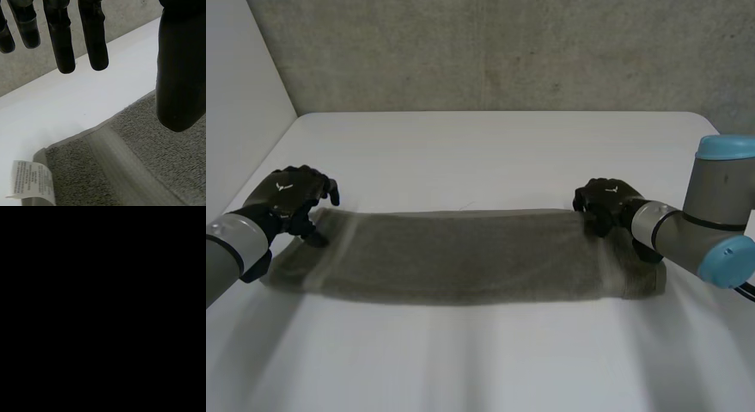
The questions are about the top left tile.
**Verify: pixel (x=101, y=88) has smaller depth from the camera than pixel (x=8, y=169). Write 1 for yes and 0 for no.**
0

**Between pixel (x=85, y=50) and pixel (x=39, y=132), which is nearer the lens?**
Pixel (x=39, y=132).

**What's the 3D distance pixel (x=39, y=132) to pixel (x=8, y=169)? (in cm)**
8.1 centimetres.

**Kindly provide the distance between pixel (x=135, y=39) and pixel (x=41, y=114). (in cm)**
39.8 centimetres.

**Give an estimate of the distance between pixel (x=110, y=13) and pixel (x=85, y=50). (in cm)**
15.6 centimetres.

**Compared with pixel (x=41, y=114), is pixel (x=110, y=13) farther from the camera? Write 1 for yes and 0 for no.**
1

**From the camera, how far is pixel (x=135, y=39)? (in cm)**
63.8 centimetres.

